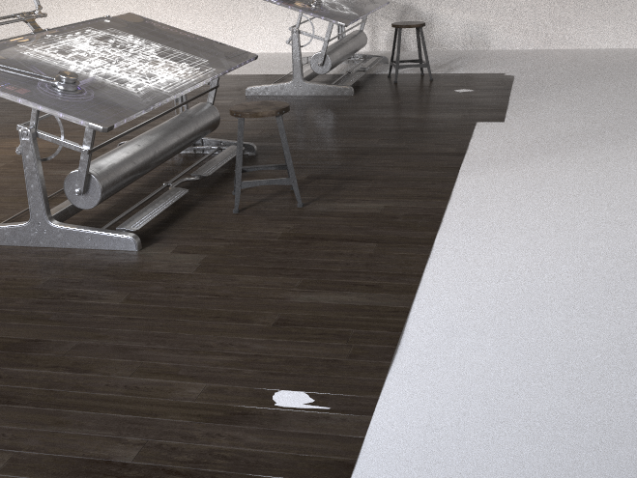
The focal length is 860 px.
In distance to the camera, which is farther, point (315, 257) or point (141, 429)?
point (315, 257)

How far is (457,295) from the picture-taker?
11.0 ft

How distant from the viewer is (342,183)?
4863 millimetres

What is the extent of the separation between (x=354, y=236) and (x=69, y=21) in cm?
781

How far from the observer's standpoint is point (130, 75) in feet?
14.5

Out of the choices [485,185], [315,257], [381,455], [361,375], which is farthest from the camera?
[485,185]

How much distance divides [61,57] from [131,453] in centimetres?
256

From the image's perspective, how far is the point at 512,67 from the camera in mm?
8310

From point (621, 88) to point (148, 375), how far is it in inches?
215

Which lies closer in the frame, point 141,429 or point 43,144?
point 141,429

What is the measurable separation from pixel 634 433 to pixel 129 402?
1.53m

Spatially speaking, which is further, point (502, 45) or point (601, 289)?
point (502, 45)

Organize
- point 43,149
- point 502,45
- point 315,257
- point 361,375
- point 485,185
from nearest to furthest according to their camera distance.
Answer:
point 361,375 → point 315,257 → point 485,185 → point 43,149 → point 502,45

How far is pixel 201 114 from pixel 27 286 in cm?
190

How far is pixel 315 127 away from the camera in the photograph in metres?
6.22

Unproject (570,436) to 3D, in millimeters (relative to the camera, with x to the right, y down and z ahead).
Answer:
(713, 559, 2418)

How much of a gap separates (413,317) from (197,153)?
2.88 metres

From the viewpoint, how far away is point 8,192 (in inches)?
199

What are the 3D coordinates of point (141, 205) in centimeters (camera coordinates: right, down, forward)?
(-96, -19, 469)

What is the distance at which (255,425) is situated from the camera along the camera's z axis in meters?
2.58

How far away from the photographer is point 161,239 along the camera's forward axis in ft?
13.6

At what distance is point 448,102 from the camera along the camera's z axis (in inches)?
269

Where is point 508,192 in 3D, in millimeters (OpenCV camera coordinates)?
(1022, -249, 4548)
